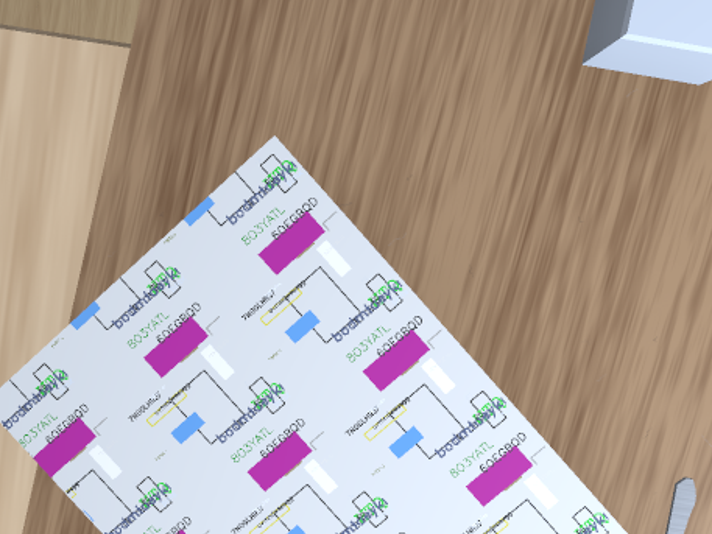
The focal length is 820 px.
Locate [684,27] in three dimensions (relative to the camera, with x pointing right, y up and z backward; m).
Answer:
(0.104, 0.076, -0.276)

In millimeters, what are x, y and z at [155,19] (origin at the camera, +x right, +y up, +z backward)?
(-77, 94, -314)

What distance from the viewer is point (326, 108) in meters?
0.32

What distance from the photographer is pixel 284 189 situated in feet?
0.93

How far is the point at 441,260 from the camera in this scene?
32.1 cm

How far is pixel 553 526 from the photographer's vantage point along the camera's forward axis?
0.955ft

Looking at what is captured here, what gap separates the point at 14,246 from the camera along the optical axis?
1.044ft

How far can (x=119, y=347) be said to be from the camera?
284mm

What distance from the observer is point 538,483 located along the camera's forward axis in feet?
0.95

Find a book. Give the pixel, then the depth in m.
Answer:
(320, 472), 0.288 m

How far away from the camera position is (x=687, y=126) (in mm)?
321
